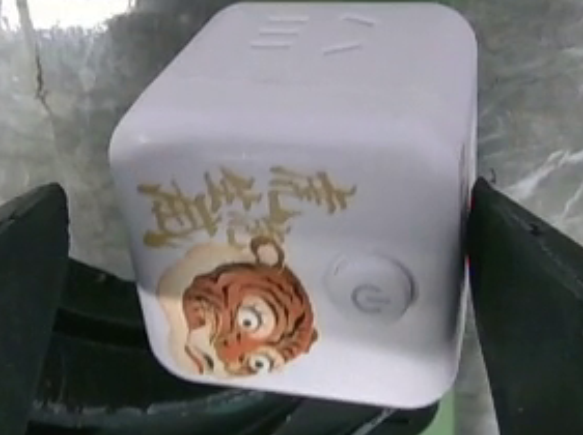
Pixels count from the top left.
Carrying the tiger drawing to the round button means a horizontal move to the right in the frame.
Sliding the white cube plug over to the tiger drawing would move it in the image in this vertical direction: down.
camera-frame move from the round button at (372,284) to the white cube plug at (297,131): 1.2 centimetres to the left, 2.5 centimetres up and 0.7 centimetres back
